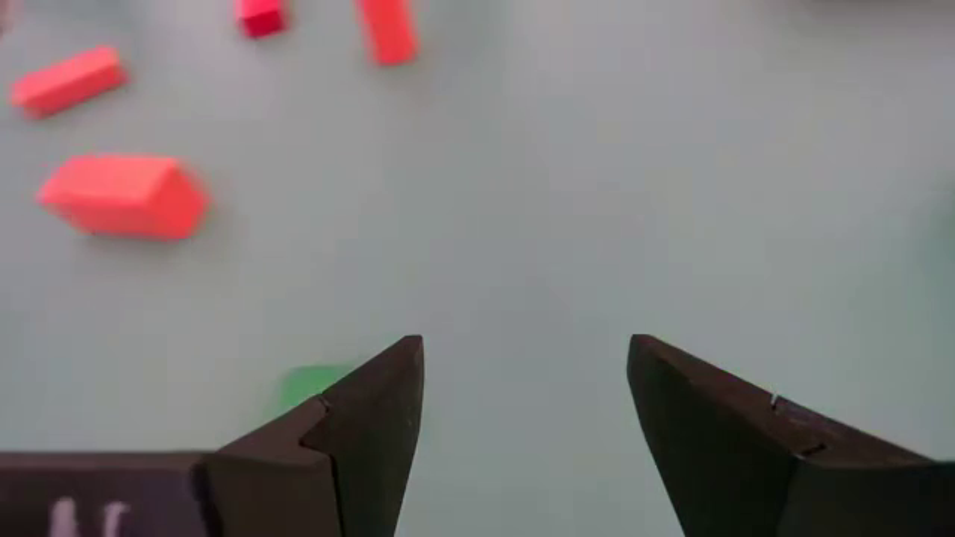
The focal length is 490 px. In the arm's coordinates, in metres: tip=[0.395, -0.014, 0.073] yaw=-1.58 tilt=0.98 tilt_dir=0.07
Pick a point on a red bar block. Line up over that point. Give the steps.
Red bar block: at (390, 24)
Going straight down, the gripper lands at: (535, 446)
Error right in the image ≈ -0.069 m
Error up in the image ≈ 0.231 m
Image right, in the arm's axes = (cos(yaw), sin(yaw)) = (cos(-1.58), sin(-1.58)) = (-0.009, -1.000)
Image up, in the arm's axes = (-sin(yaw), cos(yaw)) = (1.000, -0.009)
Move = error right × image right + error up × image up = -0.069 × (-0.009, -1.000) + 0.231 × (1.000, -0.009) = (0.232, 0.067) m
New position = tip + move = (0.395, -0.014) + (0.232, 0.067) = (0.627, 0.053) m
Length of the move = √(0.232² + 0.067²) = 0.241 m
Lined up to begin with (within 0.02 m)? 0.241 ≥ 0.02, so no
